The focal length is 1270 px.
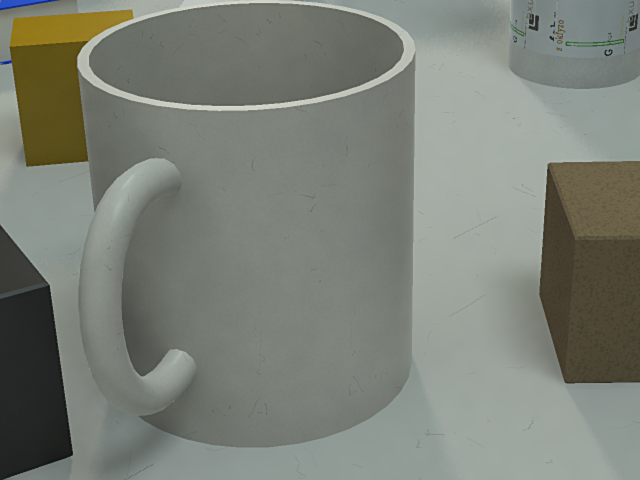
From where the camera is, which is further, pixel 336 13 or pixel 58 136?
pixel 58 136

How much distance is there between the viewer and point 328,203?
31.9 cm

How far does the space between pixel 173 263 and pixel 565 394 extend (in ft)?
0.400

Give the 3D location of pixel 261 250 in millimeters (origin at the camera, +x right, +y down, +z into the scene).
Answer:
(-15, 3, 320)

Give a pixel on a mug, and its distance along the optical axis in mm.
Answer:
(249, 219), 316 mm

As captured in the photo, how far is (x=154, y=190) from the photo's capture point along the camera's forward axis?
30.3 cm

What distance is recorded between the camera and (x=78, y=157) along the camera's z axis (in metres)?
0.523

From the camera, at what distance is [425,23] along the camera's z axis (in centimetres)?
67.8

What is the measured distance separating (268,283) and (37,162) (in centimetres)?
22.6

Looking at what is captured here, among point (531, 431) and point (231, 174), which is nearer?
point (231, 174)

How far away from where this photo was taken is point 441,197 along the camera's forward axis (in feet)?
1.594

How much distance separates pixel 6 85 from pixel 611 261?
0.353m

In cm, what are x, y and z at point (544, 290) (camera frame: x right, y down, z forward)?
(7.2, 1.6, 40.5)

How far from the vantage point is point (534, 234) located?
1.498ft

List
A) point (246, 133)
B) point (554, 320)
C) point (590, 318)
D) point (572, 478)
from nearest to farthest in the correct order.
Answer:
point (246, 133)
point (572, 478)
point (590, 318)
point (554, 320)

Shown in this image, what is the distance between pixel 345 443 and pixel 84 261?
96 millimetres

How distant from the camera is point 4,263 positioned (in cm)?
33.0

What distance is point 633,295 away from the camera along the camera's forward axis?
1.171ft
